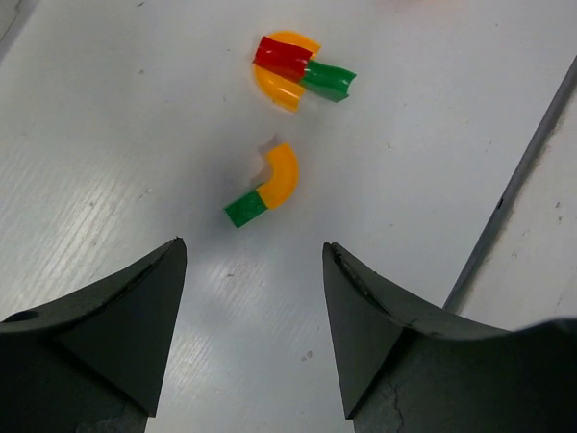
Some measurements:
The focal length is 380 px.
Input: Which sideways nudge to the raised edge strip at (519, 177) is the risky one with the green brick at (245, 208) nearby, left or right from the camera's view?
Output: left
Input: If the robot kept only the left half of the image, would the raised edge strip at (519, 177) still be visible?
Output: no
